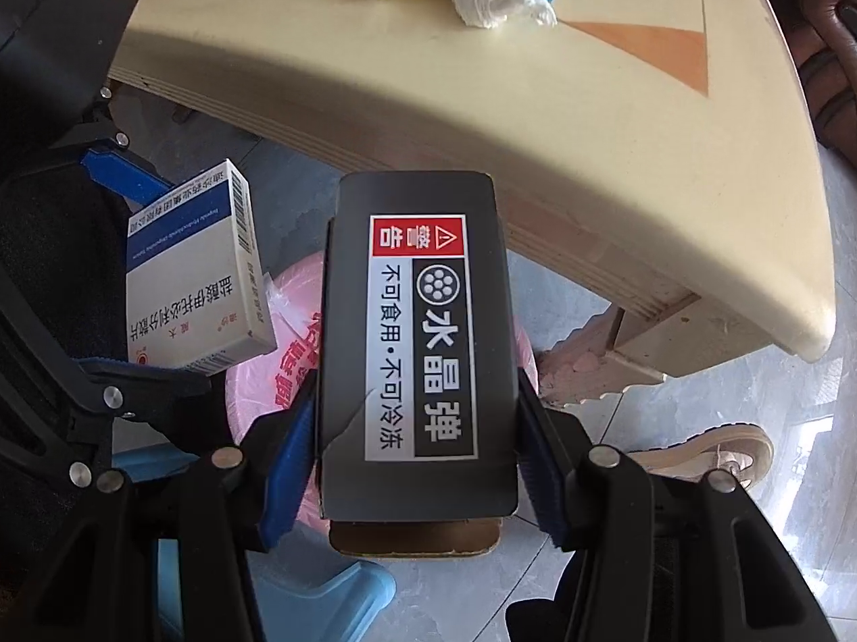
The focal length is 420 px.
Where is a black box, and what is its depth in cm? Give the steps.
Position in the image: (418, 391)
Edge pixels: (322, 347), (512, 346)
Size in pixels = sqrt((512 - 322)^2 + (347 - 346)^2) = 190 px
Real size: about 4.8 cm
Depth = focal length * real size / size in pixels = 420 * 4.8 / 190 = 10.6 cm
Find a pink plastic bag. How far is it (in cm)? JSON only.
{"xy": [260, 385], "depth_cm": 35.3}
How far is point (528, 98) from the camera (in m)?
0.183
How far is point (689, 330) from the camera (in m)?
0.223
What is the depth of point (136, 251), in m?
0.148
